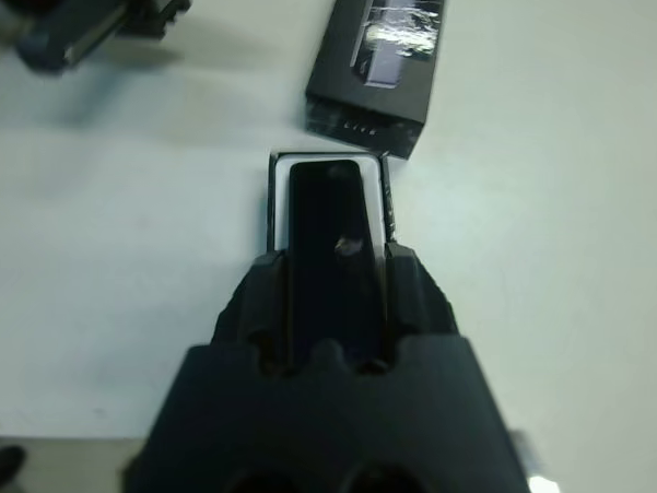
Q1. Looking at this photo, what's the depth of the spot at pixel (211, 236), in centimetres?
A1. 14.2 cm

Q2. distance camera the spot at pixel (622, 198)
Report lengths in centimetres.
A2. 15.8 cm

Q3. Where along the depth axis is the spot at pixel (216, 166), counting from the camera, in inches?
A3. 6.0 in

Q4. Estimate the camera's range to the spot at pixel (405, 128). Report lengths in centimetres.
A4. 14.0 cm

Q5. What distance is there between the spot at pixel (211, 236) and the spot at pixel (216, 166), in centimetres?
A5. 3.5 cm

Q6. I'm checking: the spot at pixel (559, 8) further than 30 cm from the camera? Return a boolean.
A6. false

